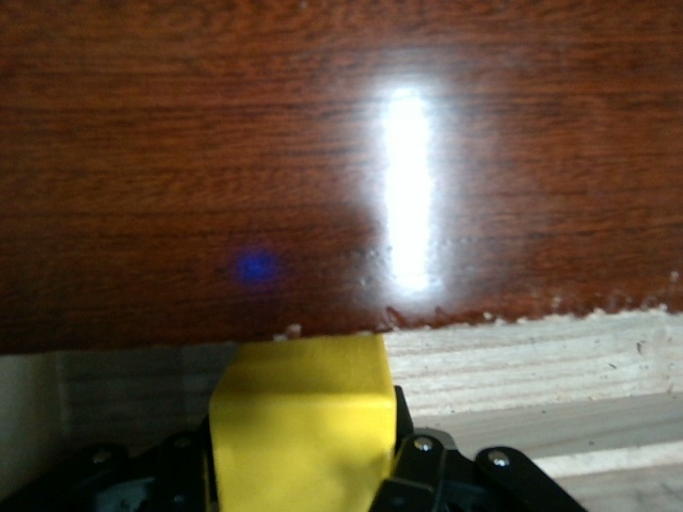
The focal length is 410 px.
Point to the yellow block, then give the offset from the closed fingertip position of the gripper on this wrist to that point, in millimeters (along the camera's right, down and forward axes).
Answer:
[301,411], offset (-1, -18, -51)

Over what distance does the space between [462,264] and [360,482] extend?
7.2 cm

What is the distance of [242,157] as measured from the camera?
8.4 cm

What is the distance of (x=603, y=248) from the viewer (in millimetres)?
96

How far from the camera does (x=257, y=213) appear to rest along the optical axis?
0.09 meters

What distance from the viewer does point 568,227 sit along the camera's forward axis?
0.311ft

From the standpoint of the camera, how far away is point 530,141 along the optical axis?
0.09 meters

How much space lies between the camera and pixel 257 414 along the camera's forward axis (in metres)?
0.11

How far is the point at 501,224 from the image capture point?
0.303ft

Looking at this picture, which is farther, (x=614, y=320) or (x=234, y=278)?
(x=614, y=320)

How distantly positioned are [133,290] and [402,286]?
0.182 ft

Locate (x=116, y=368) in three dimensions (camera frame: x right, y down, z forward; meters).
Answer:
(-0.092, 0.045, 0.166)

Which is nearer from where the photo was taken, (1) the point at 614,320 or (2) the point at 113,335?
(2) the point at 113,335

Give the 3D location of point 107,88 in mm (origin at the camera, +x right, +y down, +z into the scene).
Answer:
(-46, -33, 79)

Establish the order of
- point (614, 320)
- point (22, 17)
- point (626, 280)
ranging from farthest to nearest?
point (614, 320) → point (626, 280) → point (22, 17)

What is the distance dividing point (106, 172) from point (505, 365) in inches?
6.93

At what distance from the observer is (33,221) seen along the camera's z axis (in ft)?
0.26

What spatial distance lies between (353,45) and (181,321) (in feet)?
0.22
